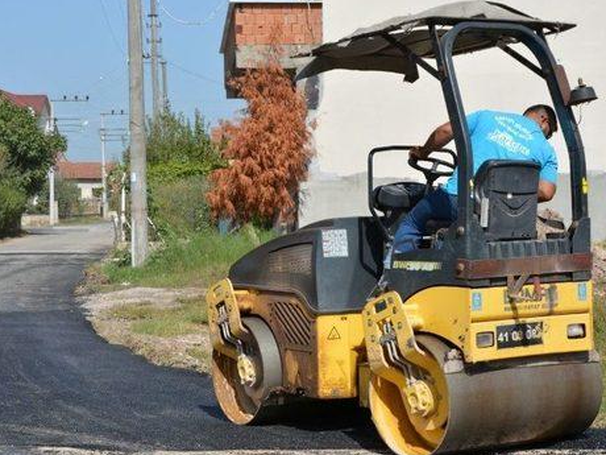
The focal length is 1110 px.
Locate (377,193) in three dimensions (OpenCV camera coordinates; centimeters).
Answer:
(46, -21, 679)

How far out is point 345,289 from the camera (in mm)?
6824

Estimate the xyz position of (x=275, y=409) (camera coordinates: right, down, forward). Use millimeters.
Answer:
(-184, 1240, 7536)

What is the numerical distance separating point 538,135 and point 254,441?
8.62 ft

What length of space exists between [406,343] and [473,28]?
1.82 m

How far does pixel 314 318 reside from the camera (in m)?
6.74

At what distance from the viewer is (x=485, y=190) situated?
5948 mm

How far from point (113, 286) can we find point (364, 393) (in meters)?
14.0

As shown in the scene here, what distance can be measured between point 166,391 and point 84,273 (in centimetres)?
1504

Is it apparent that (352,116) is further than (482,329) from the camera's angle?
Yes

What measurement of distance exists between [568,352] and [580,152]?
3.89 feet

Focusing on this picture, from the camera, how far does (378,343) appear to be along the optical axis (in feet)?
20.3

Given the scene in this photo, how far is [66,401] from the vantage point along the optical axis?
28.6ft

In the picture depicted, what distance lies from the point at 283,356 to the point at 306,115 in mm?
14425

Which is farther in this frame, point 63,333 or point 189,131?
point 189,131

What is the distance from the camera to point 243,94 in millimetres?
21356

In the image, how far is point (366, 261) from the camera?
22.7 ft

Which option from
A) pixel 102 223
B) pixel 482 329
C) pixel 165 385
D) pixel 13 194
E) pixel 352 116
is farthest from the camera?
pixel 102 223

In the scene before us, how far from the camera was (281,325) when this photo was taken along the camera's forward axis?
283 inches

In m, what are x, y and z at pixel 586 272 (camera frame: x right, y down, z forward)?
(1.61, 0.25, 6.26)

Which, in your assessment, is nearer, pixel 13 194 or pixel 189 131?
pixel 189 131

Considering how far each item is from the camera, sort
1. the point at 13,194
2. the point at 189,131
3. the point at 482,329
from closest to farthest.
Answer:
the point at 482,329 < the point at 189,131 < the point at 13,194

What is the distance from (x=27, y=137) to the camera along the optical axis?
58.4 metres
